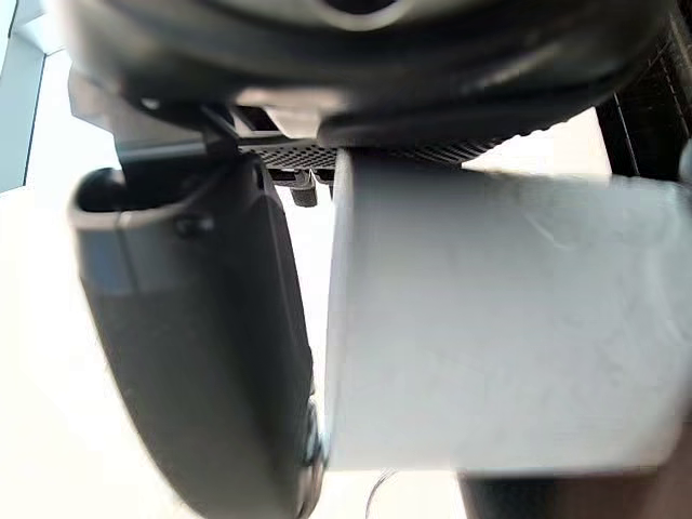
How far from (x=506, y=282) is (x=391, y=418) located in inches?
1.49

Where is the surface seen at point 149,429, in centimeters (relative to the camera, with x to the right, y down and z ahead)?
(-3.8, 3.1, 6.2)

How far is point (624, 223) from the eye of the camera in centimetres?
7.1

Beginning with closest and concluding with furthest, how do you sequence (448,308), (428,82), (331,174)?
(428,82) < (448,308) < (331,174)

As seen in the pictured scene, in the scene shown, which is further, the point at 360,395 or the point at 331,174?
the point at 331,174

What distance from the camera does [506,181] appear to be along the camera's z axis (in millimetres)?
71

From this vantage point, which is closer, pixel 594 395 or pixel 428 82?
pixel 428 82

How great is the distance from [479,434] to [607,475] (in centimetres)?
4.3

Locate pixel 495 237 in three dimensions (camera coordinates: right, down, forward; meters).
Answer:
(0.030, -0.006, 0.070)

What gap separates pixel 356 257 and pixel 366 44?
3.8cm

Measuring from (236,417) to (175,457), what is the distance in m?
0.016

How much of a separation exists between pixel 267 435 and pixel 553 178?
8.0cm

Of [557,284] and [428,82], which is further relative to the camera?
[557,284]

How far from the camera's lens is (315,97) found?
0.049 metres

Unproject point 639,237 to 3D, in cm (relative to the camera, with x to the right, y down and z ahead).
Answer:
(6.1, -0.6, 7.1)

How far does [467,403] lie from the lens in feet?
0.236

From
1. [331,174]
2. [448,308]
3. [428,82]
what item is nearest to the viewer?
[428,82]

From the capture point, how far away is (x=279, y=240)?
0.063 m

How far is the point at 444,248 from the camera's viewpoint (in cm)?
6.9

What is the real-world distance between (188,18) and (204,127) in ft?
0.044

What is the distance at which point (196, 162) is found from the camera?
50mm

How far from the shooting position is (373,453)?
7.2 cm

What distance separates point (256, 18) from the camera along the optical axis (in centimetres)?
4.0
